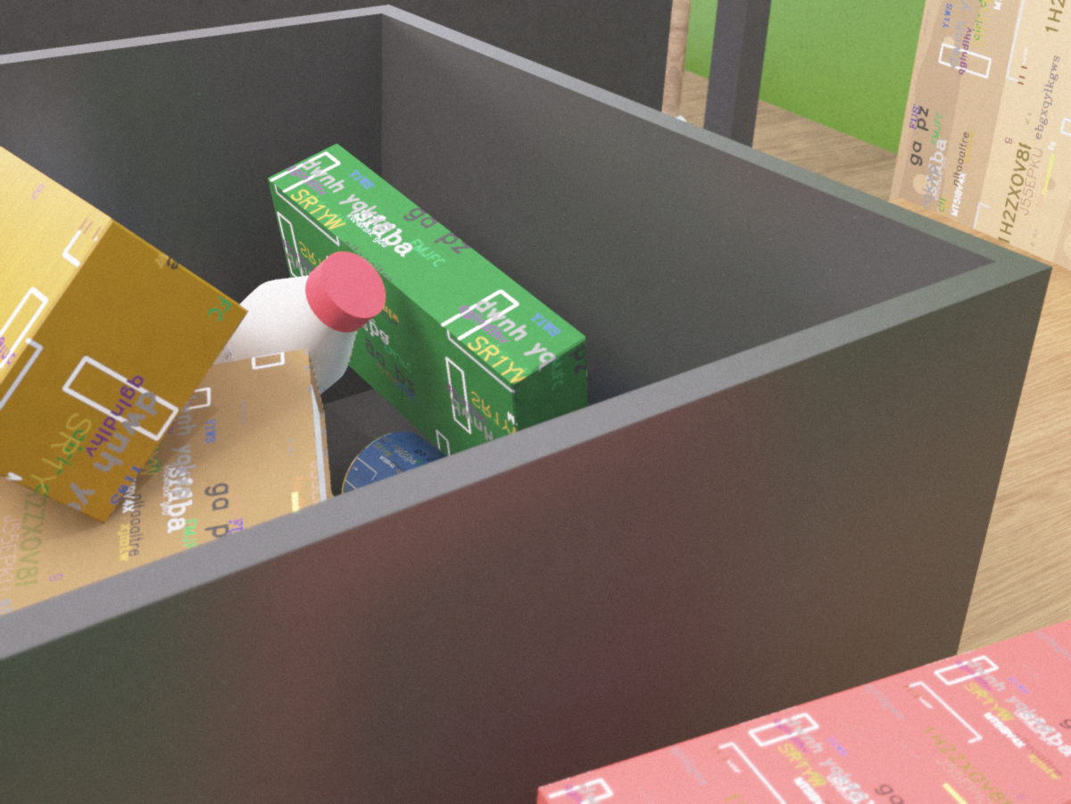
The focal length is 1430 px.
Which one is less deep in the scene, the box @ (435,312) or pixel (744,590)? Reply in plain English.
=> Pixel (744,590), I think.
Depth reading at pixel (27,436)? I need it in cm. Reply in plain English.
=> 46.2cm or so.
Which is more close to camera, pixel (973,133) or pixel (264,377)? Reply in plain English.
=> It's pixel (264,377).
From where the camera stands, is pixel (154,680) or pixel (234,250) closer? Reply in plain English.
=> The closer one is pixel (154,680).
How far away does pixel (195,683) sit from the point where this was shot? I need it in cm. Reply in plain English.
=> The camera is 31.2cm from pixel (195,683).
